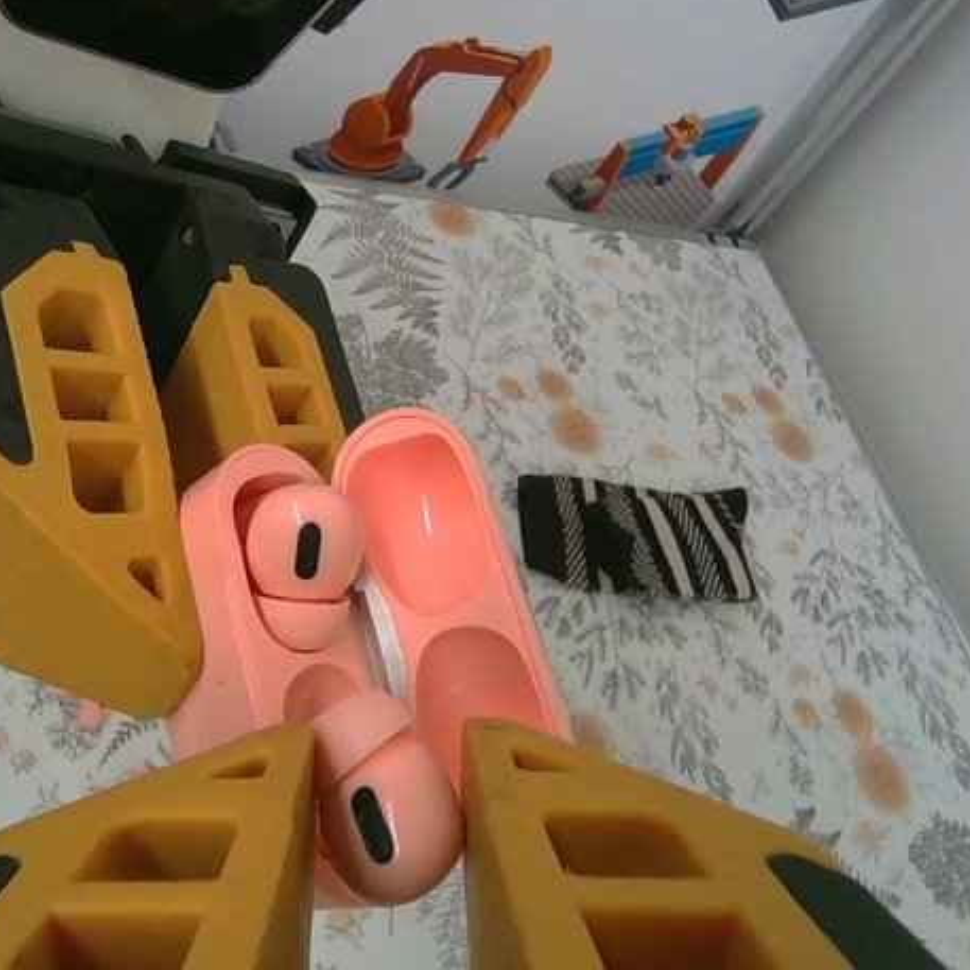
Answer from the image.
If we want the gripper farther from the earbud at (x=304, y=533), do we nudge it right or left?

Right.

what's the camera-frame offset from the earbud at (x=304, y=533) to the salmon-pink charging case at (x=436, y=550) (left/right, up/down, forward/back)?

Right 0.7 inches, then down 0.1 inches, then forward 0.4 inches.

